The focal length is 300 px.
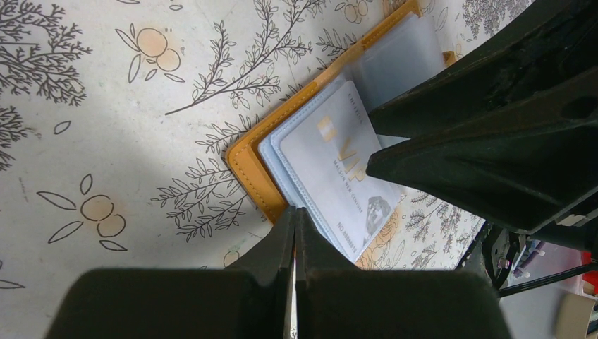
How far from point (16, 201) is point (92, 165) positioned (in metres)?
0.022

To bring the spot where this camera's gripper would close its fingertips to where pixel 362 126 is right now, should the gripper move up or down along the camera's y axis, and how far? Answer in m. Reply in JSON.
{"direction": "up", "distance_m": 0.044}

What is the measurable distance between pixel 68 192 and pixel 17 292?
0.034 m

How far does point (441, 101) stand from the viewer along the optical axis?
15.1cm

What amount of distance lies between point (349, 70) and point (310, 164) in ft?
0.186

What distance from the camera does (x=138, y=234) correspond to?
11.3 centimetres

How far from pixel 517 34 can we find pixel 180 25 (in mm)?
140

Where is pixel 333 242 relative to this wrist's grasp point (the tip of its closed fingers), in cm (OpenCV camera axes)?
(2.0, 1.9, 1.3)

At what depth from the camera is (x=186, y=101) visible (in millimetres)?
117

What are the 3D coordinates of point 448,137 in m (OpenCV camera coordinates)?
(0.062, -0.015, 0.125)

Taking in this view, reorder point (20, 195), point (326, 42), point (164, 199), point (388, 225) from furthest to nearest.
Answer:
point (388, 225) → point (326, 42) → point (164, 199) → point (20, 195)

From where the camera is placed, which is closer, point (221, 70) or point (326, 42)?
point (221, 70)

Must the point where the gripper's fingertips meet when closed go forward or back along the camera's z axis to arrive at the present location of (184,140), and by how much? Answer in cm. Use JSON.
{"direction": "back", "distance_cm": 3.1}

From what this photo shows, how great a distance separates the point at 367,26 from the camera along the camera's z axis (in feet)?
0.560

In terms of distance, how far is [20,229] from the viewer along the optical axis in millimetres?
92

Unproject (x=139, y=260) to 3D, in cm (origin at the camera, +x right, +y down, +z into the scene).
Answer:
(-6.1, 3.3, 11.4)

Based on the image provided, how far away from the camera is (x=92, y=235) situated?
10.4 cm

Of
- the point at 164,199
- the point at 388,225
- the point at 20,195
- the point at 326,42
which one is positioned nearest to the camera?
the point at 20,195

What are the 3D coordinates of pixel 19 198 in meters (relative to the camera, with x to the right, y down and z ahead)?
(-0.085, 0.008, 0.091)

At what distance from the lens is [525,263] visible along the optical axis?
39.5 centimetres

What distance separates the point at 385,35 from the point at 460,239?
20.5 cm

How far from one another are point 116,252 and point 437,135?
0.441 ft

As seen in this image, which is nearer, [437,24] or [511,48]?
[511,48]

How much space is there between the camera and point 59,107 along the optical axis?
0.094m

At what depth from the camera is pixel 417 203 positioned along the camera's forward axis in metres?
0.227

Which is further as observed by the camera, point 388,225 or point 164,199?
point 388,225

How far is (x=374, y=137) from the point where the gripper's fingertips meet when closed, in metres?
0.063
